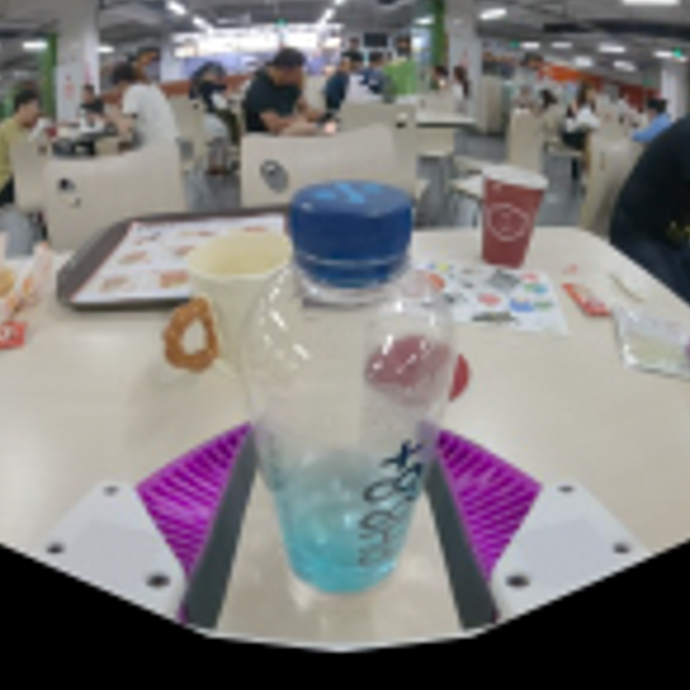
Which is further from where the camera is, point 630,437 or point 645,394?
point 645,394

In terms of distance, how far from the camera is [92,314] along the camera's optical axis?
418 millimetres

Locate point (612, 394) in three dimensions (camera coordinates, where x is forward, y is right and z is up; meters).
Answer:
(0.321, 0.244, -0.056)

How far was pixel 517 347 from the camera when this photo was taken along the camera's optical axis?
38.4 cm

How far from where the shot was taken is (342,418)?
9.6 centimetres

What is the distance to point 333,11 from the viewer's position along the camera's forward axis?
18.313 feet

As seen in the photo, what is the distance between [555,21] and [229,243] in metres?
8.171

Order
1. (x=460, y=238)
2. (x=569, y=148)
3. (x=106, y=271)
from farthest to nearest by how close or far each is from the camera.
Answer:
(x=569, y=148) > (x=460, y=238) > (x=106, y=271)

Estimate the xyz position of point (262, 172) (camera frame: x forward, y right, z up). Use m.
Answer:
(0.732, -0.160, 0.326)

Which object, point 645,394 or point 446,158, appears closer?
point 645,394

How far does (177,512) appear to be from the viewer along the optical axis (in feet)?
0.312

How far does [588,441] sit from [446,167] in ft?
9.277

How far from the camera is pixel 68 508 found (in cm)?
22.2

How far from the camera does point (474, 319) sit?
423 mm

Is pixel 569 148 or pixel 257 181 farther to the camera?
pixel 569 148

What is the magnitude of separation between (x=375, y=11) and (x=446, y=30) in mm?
1742

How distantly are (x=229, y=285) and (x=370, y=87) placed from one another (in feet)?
8.368

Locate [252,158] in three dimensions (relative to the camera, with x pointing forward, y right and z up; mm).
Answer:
(715, -178, 350)

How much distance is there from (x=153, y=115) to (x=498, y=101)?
210.29 inches

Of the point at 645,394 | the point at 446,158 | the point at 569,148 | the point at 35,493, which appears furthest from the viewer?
the point at 569,148

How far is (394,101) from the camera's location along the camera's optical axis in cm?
214.5

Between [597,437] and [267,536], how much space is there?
0.257m

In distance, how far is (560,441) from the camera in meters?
0.285
